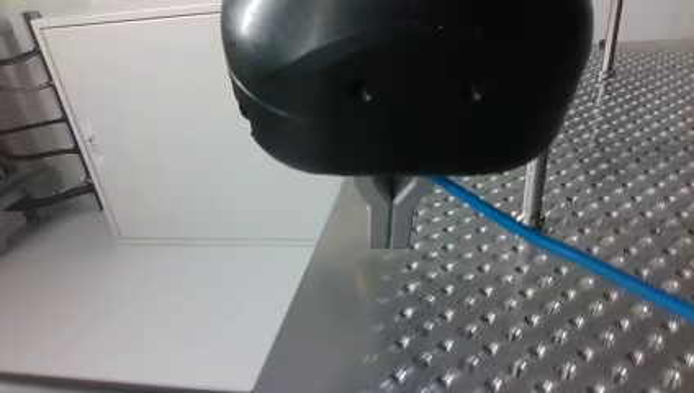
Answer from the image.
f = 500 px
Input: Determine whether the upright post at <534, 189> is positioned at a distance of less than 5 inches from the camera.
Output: no
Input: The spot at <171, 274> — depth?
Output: 59.0 inches
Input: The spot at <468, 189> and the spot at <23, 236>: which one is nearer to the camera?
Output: the spot at <468, 189>
